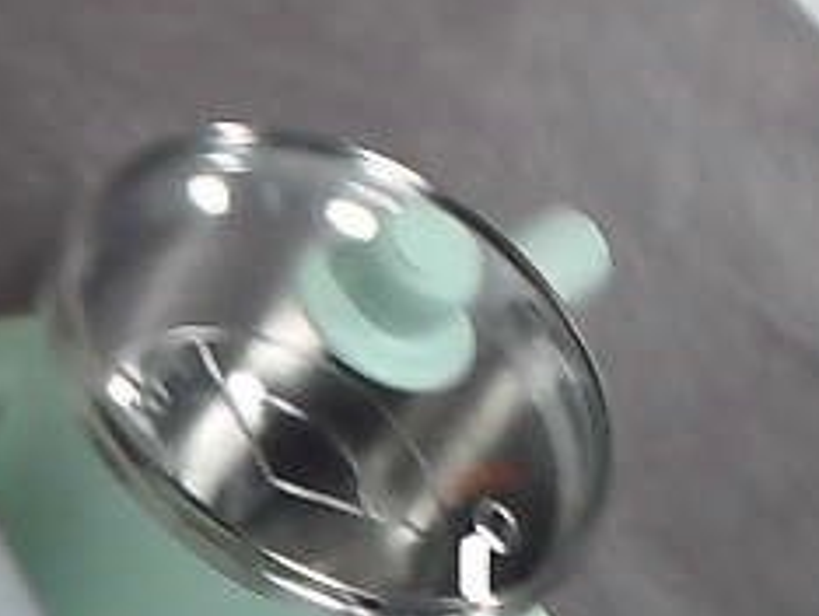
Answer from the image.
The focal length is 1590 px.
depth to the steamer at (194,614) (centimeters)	37.1
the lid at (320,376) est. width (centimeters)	15.4
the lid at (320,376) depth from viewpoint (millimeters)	396
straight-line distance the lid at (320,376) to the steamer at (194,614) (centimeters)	6.8
